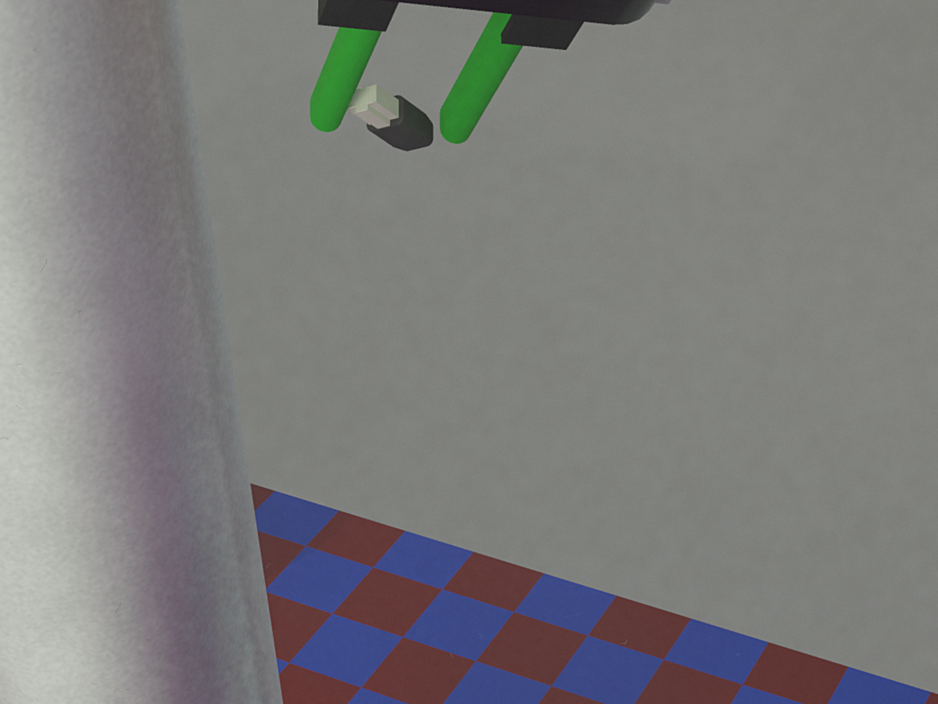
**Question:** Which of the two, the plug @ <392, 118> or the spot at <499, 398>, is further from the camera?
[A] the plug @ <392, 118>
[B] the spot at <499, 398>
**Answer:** B

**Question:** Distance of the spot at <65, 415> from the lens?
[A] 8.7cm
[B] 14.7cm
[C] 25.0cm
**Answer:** C

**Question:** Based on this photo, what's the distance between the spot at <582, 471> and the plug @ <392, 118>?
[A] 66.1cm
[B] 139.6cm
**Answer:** B

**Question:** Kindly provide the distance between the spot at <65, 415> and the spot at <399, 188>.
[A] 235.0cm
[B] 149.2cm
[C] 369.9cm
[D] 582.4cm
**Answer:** A

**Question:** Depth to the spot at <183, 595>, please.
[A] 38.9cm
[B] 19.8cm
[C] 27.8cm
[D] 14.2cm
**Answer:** C

